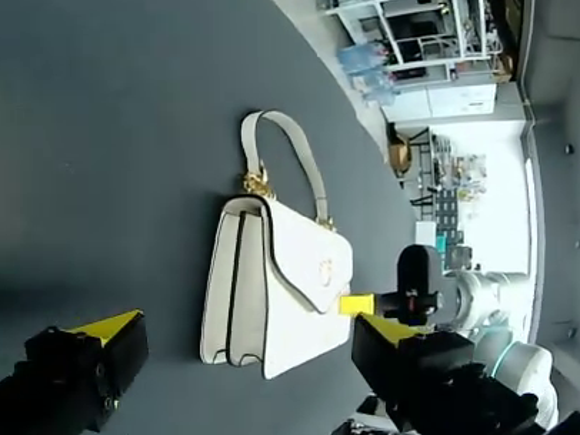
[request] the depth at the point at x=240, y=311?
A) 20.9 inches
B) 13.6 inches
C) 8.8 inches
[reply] C
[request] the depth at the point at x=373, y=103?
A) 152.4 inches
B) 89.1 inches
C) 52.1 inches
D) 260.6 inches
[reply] A
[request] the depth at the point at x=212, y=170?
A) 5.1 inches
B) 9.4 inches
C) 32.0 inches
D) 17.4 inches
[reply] B
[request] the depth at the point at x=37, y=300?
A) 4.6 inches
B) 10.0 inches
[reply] A
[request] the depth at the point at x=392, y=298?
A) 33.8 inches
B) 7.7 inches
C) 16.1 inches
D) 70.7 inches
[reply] C
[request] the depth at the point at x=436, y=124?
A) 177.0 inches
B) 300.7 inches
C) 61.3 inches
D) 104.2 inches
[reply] A
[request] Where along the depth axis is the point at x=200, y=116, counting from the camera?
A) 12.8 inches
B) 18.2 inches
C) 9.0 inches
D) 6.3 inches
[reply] C
